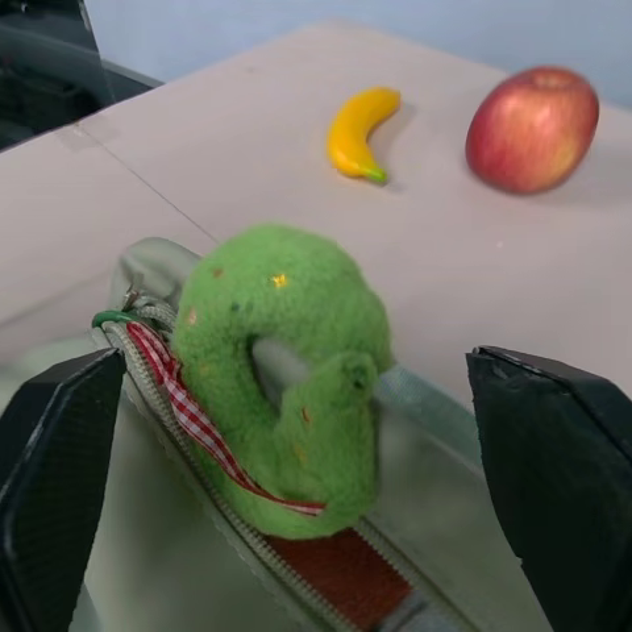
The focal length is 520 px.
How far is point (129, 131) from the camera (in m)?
0.525
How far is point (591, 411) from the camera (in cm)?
6.8
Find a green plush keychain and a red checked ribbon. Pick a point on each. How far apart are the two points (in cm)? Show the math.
Green plush keychain: at (281, 289), depth ≈ 11.9 cm
Red checked ribbon: at (192, 420), depth ≈ 12.9 cm
Offset across the image ≈ 3.8 cm
Depth offset = 12.9 - 11.9 = 1.0 cm
Distance = √(offset across the image² + depth offset²) = √(3.8² + 1.0²) = 3.9 cm
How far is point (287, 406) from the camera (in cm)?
11.6
